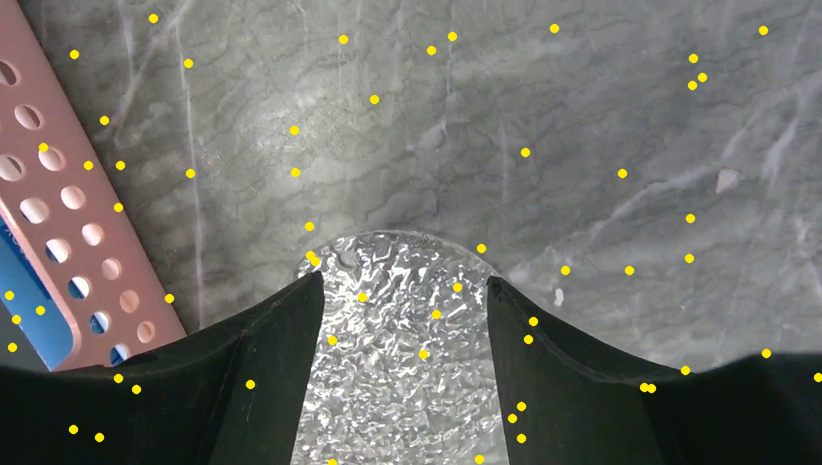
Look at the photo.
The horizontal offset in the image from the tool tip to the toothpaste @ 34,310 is 0.144m left.
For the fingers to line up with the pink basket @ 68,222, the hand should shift 0.118m left.
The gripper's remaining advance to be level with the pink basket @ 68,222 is 0.015m.
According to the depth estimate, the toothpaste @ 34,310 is 0.162m from the camera.
